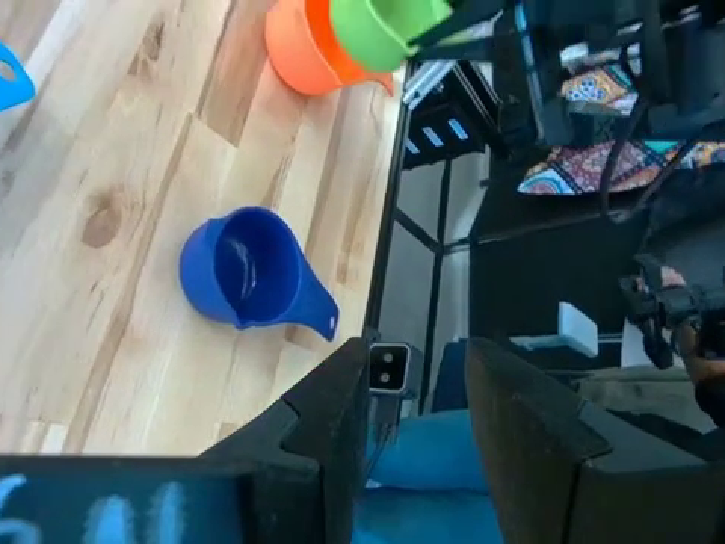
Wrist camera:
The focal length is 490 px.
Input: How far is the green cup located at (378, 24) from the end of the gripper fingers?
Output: ~293 mm
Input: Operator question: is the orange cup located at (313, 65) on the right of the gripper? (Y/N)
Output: N
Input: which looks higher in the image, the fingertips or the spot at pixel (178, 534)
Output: the fingertips
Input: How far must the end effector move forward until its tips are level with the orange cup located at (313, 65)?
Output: ~313 mm
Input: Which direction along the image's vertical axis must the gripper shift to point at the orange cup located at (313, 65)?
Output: up
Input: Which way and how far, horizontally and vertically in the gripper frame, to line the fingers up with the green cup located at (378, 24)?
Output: 12 mm to the left, then 103 mm up
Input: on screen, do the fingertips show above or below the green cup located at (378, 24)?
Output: below
